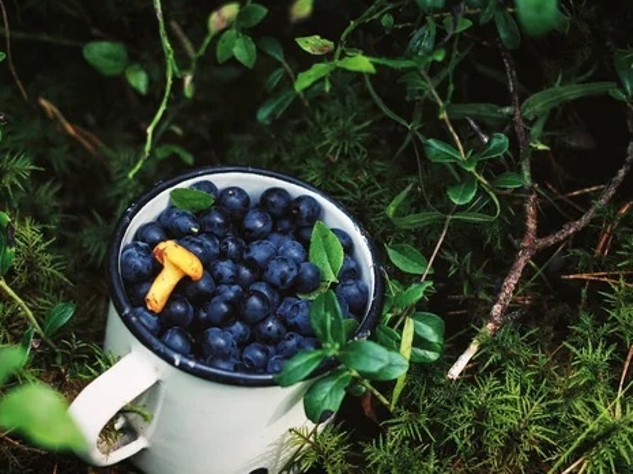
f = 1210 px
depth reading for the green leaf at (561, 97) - 17 inches
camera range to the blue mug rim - 14 inches
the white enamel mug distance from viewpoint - 14 inches
